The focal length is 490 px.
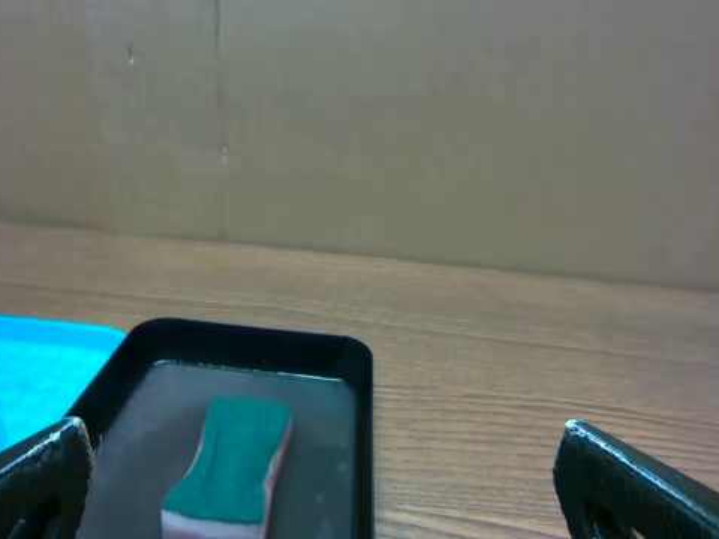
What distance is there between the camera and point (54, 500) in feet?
0.261

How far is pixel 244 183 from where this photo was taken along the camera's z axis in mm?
589

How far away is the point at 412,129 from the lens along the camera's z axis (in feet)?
1.819

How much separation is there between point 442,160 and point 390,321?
20.3cm

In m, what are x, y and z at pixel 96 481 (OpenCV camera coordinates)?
(-0.160, 0.129, 0.282)

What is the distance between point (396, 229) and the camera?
0.612 meters

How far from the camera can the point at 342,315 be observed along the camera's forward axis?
1.619 ft

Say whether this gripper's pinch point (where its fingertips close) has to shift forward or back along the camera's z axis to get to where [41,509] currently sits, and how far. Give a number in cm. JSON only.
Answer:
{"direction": "back", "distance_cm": 1.8}

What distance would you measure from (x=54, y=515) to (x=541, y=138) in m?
0.571

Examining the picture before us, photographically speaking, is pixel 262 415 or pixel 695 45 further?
pixel 695 45

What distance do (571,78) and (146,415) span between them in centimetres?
51.9

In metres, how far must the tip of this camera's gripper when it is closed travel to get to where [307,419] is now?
0.269

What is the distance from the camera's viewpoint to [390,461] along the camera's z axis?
328 millimetres

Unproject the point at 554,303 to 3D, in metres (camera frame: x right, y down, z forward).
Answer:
(0.219, 0.038, 0.566)

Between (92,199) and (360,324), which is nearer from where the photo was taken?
(360,324)

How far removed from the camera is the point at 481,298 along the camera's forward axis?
559mm

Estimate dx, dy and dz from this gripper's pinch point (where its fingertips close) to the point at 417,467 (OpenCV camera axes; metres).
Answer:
(0.046, 0.098, 0.233)

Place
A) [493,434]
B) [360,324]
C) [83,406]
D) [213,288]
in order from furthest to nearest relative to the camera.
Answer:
[213,288] > [360,324] > [493,434] > [83,406]

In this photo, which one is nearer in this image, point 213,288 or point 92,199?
point 213,288

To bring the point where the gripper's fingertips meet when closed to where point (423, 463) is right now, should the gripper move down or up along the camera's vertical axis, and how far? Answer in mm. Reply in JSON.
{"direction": "down", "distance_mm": 97}

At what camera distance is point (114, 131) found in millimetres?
562

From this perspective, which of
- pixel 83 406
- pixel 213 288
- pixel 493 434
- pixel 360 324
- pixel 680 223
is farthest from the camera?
pixel 680 223

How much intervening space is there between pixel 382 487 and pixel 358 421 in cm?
5.4

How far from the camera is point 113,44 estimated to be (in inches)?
20.35

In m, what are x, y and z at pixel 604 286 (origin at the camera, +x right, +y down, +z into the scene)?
(0.298, 0.021, 0.618)

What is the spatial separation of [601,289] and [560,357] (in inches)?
7.38

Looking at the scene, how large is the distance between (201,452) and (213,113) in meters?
0.404
